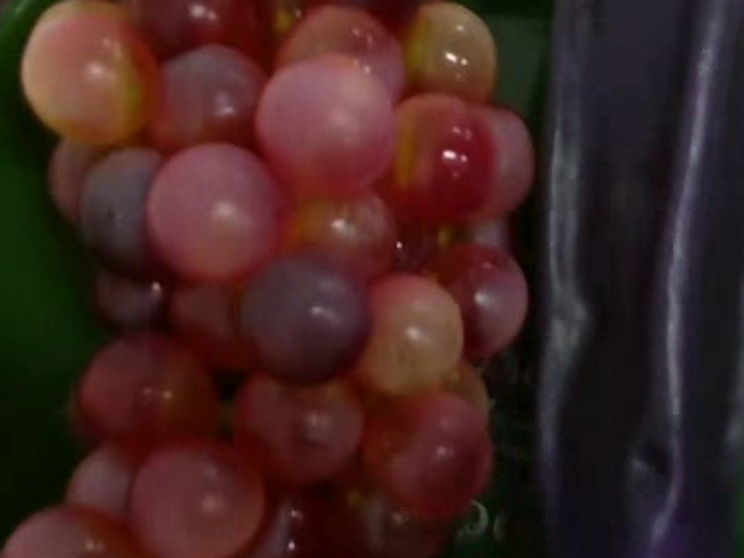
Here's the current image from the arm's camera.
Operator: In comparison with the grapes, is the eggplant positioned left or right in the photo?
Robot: right
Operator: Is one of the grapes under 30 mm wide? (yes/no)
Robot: Yes
